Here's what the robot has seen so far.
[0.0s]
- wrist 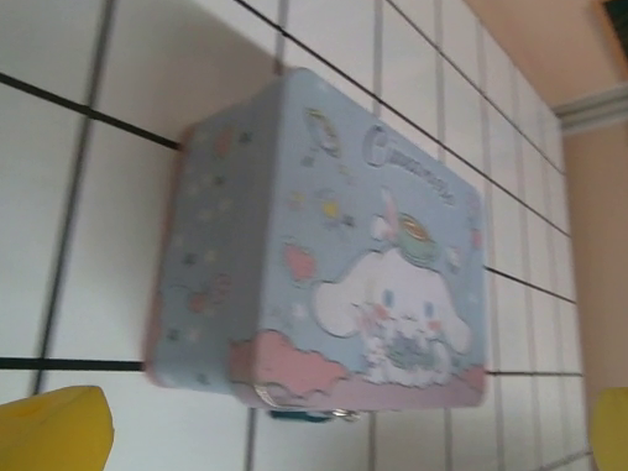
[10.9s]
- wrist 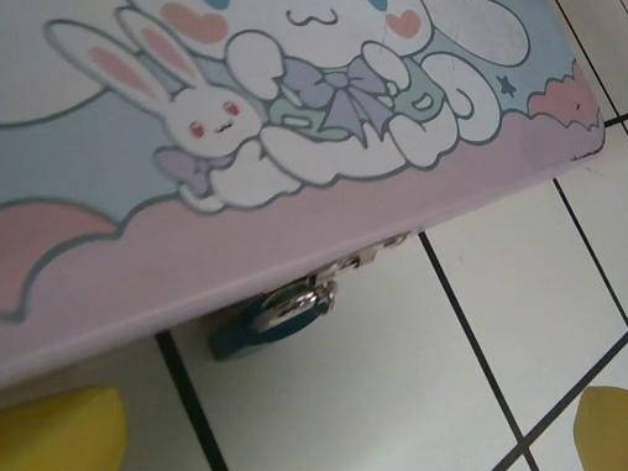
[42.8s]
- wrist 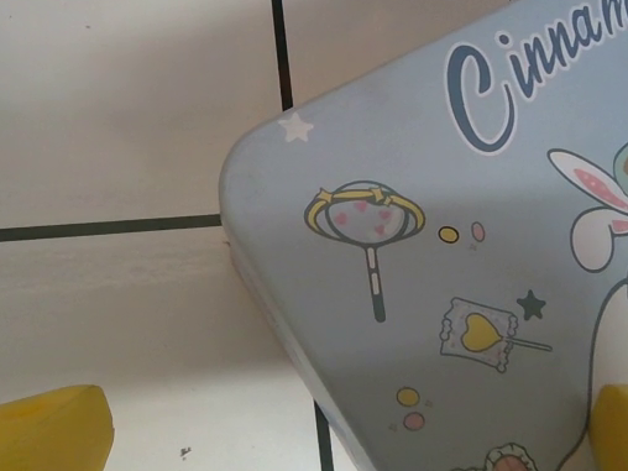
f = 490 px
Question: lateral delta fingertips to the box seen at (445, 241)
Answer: Right by 18 millimetres

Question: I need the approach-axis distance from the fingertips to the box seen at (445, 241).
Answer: About 14 millimetres

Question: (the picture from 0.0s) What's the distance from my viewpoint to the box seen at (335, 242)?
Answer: About 193 millimetres

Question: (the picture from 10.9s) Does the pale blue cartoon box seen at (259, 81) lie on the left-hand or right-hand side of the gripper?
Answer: Left

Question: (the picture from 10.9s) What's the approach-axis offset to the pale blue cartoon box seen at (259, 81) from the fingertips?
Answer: About 9 millimetres

